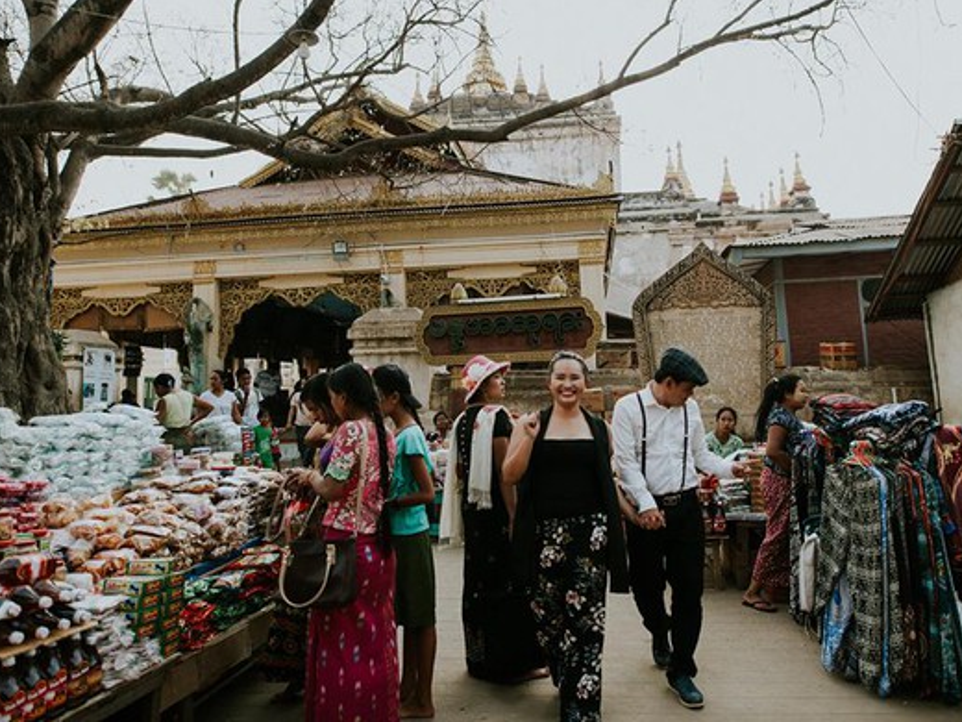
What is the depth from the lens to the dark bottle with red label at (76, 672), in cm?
272.9
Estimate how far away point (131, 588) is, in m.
3.242
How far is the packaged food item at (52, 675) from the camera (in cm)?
262.1
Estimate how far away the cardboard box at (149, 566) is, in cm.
347.7
